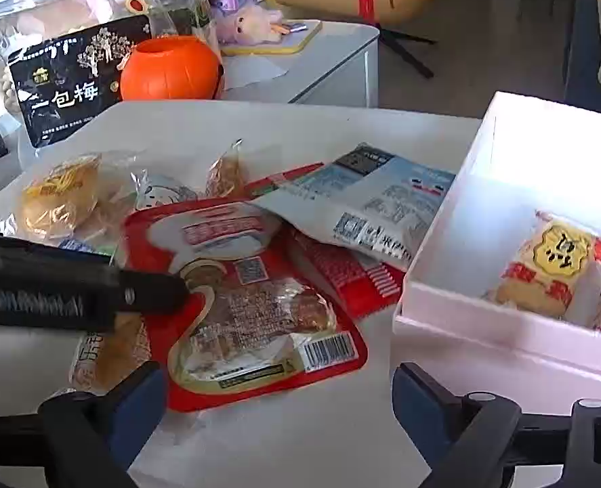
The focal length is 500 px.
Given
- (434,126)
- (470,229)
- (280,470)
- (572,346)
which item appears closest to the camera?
(572,346)

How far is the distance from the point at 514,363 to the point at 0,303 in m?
0.17

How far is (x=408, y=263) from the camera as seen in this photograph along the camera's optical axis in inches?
8.94

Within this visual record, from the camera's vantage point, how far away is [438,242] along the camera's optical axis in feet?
0.67

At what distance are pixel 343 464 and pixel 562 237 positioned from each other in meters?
0.16

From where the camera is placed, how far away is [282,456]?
0.19 metres

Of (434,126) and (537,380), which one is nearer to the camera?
(537,380)

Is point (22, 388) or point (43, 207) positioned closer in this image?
point (22, 388)

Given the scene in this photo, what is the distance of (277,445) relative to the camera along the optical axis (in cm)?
19.1

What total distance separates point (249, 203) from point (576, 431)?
0.710ft

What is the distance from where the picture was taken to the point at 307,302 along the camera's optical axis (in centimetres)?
22.5

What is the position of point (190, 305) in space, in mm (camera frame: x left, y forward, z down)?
(48, 214, 27)

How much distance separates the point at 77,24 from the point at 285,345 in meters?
0.73

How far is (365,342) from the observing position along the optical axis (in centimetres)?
23.1

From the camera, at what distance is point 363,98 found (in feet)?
3.48

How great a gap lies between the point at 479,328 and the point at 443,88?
1.80 metres

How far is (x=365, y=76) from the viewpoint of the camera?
1039 millimetres

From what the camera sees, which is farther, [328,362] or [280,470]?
[328,362]

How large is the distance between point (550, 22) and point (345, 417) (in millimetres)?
3096

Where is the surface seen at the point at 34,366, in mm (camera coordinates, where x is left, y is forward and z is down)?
(135, 227, 62)

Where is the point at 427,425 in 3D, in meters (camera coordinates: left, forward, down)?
(-0.029, 0.107, 0.041)

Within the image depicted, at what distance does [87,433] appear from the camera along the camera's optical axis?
75 millimetres

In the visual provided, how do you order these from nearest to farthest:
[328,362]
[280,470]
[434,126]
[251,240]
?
[280,470] < [328,362] < [251,240] < [434,126]
